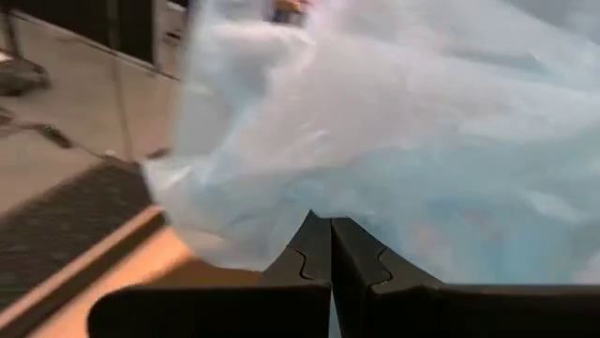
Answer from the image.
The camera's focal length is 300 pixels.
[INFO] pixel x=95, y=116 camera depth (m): 2.2
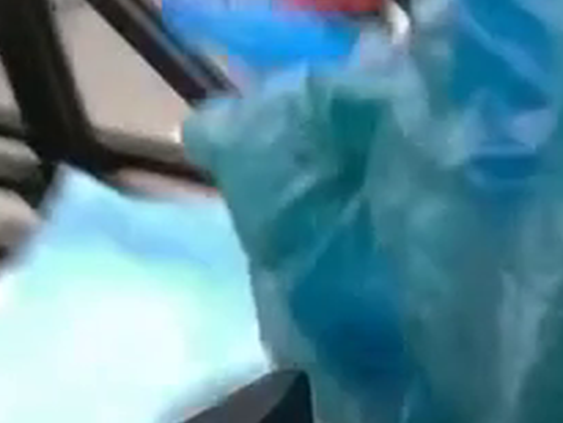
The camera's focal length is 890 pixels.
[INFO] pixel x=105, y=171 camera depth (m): 0.7
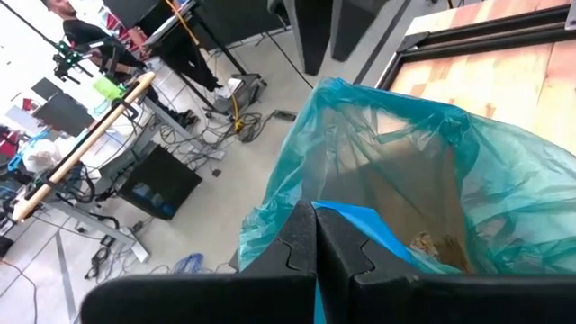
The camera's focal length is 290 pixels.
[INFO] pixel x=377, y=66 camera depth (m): 2.1
